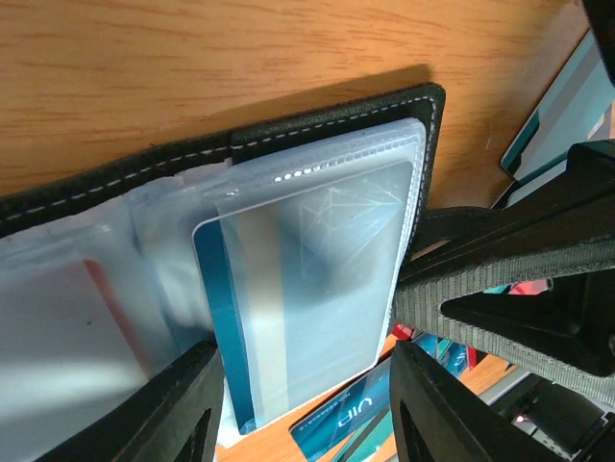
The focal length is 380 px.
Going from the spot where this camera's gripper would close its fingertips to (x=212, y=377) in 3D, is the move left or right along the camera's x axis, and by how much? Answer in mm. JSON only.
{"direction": "left", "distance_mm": 23}

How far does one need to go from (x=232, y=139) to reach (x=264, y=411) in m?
0.089

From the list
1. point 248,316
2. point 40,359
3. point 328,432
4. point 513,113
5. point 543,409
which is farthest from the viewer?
point 543,409

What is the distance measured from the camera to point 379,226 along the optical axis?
10.1 centimetres

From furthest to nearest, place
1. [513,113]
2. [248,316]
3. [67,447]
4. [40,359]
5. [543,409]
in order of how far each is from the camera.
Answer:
[543,409] > [513,113] > [248,316] > [40,359] > [67,447]

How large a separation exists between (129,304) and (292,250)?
3.7 centimetres

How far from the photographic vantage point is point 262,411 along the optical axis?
12.0cm

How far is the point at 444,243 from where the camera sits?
13.6 cm

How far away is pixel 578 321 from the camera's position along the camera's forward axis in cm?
12.4

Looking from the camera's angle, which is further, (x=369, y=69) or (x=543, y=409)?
(x=543, y=409)

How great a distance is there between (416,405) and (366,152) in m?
0.056

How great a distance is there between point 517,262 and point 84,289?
0.106 m

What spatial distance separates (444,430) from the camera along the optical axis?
2.52 inches

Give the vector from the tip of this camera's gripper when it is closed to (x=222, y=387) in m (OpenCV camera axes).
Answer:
(-0.023, 0.009, 0.005)

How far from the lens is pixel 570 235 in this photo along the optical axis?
0.323 ft

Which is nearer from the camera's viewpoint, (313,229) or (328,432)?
(313,229)

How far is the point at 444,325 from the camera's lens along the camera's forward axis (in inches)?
4.83

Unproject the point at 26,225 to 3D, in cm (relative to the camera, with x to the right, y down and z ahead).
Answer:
(-4.6, 0.0, 6.2)

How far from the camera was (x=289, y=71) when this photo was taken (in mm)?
75

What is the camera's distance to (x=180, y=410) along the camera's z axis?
7.0 centimetres

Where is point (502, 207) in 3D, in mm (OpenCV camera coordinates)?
(82, -9, 156)

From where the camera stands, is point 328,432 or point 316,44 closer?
point 316,44

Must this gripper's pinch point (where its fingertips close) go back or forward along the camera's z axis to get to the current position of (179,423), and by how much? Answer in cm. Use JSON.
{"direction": "back", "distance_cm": 2.5}

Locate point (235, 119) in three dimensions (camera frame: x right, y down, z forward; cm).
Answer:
(-1.4, -2.1, 7.5)

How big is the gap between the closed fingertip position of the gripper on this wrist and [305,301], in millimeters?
15

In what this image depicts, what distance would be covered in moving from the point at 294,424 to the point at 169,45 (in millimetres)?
153

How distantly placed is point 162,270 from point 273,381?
57 millimetres
